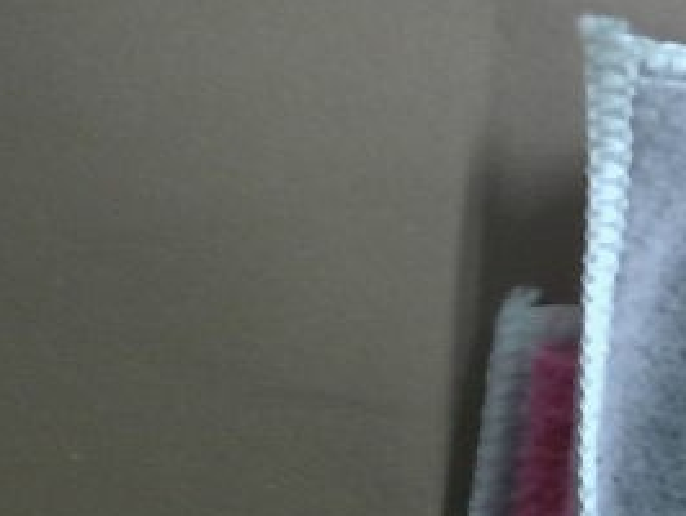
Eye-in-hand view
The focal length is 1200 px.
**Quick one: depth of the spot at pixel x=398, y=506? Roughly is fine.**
17 centimetres

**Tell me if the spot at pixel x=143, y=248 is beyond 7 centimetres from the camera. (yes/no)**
yes

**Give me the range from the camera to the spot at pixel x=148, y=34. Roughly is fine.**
18 centimetres

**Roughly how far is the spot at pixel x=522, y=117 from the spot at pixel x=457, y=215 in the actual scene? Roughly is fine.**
2 centimetres

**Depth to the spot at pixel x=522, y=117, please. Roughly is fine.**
18 centimetres

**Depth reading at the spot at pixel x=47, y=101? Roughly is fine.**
18 centimetres

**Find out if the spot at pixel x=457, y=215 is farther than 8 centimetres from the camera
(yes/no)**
yes

